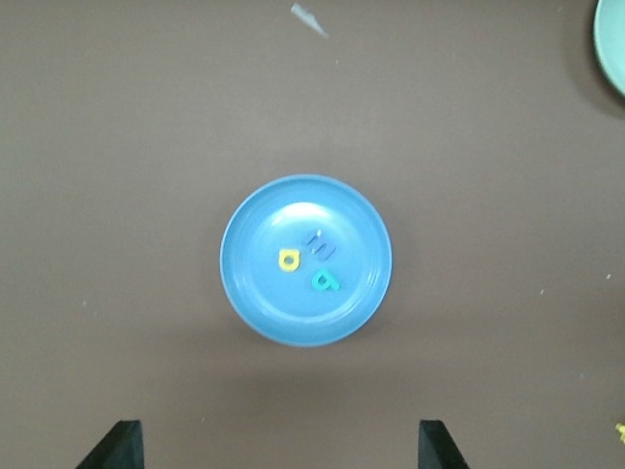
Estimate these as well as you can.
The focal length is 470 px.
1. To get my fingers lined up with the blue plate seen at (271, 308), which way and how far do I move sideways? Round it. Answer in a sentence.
The left/right gap between the gripper fingers and the blue plate seen at (271, 308) measures 4 cm to the left.
